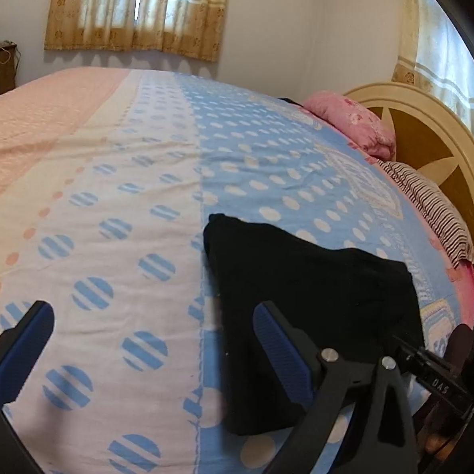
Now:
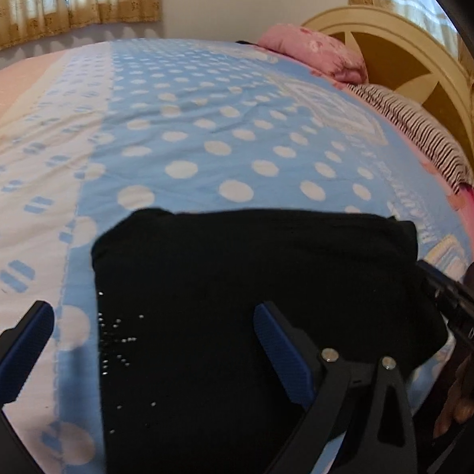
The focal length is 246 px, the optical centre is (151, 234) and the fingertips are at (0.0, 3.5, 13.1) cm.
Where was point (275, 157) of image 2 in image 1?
[327, 219]
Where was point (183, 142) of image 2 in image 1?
[266, 192]
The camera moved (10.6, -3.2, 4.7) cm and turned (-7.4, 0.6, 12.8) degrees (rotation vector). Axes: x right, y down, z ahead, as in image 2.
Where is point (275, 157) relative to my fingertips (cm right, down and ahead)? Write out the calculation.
Match in image 1: (327, 219)
Lens distortion: too large to triangulate
Depth ≈ 25.6 cm
Right of the camera ≈ 14.8 cm
Down from the camera ≈ -9.2 cm
From the fingertips = (right, down, depth) - fingertips = (14.8, -9.2, 25.6) - (0.0, 3.5, 13.1) = (14.8, -12.7, 12.5) cm
Between the fingers? no
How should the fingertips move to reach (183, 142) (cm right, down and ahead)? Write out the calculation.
Match in image 1: (266, 192)
Lens distortion: too large to triangulate
Depth ≈ 27.0 cm
Right of the camera ≈ 3.6 cm
Down from the camera ≈ -10.8 cm
From the fingertips = (right, down, depth) - fingertips = (3.6, -10.8, 27.0) - (0.0, 3.5, 13.1) = (3.6, -14.3, 13.9) cm
Between the fingers? no
